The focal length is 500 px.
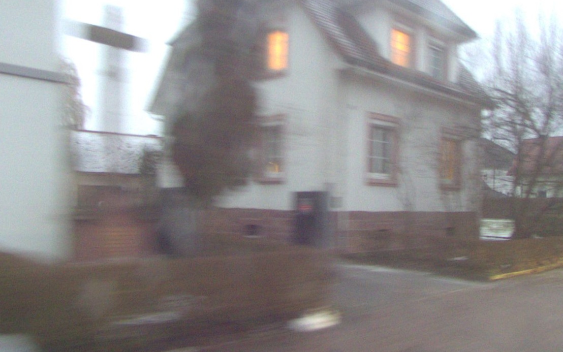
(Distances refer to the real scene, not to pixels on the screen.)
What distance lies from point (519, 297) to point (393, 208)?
6.34 metres

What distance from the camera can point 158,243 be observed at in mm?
11350

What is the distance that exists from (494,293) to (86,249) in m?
6.20

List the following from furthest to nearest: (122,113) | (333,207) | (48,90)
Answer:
(333,207), (48,90), (122,113)

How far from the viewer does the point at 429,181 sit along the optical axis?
1526cm

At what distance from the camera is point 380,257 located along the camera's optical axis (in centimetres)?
1132

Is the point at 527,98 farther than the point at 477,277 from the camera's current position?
Yes

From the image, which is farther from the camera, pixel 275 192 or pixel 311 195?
pixel 275 192

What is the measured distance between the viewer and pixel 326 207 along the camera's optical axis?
12506 millimetres

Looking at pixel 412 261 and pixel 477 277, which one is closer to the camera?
pixel 477 277

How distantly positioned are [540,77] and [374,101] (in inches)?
162

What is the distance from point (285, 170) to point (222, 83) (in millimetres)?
8973

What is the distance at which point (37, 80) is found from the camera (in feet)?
25.6

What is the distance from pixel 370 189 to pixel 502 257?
405cm

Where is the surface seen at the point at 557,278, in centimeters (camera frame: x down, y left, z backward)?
(190, -530, -981)

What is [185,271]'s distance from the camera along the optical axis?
466 centimetres

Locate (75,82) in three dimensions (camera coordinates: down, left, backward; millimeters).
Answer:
(-1454, 3325, -8122)

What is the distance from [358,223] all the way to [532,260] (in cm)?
400

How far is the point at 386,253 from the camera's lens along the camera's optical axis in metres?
11.3

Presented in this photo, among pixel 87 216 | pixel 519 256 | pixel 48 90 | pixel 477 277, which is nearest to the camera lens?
pixel 87 216

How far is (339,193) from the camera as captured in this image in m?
12.5

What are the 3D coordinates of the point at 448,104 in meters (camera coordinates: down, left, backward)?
(-2.12, -5.18, -16.06)

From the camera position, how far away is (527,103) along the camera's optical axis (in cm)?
1373
